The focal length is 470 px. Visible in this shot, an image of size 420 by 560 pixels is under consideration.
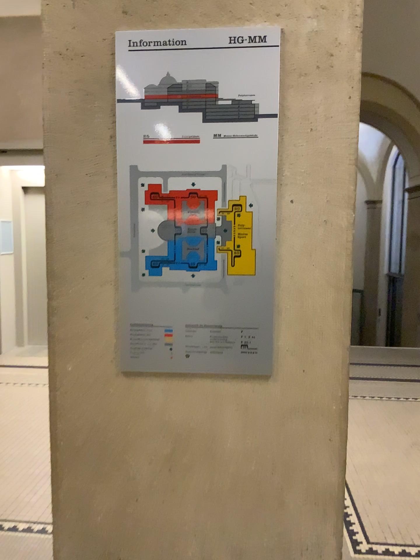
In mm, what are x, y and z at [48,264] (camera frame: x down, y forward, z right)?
(-25, 1287, -445)

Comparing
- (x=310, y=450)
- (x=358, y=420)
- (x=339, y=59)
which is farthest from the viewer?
(x=358, y=420)

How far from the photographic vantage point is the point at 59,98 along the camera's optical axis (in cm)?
125

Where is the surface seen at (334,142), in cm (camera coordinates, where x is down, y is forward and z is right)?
(-34, 119, 32)

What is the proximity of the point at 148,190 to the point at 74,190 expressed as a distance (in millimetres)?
208

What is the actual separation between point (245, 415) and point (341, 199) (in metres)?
0.63

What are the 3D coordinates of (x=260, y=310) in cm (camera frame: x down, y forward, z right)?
(10, 124, 14)

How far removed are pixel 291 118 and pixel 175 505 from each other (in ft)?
3.61

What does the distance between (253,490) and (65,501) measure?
0.54 meters

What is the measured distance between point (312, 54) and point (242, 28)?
189mm

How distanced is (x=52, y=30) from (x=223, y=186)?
0.61 m

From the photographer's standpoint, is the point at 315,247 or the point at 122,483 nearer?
the point at 315,247

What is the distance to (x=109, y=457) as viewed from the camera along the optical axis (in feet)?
4.31

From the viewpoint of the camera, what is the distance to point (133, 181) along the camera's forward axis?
4.05ft

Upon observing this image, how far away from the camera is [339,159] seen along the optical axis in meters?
1.20

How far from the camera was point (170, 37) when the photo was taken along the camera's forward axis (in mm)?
1191

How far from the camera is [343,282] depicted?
4.00 feet

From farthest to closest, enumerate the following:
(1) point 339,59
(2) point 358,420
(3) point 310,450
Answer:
(2) point 358,420, (3) point 310,450, (1) point 339,59

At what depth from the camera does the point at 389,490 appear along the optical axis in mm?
2857

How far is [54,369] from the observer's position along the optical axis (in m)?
1.30

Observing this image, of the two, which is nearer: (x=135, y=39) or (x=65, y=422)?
(x=135, y=39)

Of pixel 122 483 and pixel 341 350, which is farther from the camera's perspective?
pixel 122 483

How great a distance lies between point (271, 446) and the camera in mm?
1272
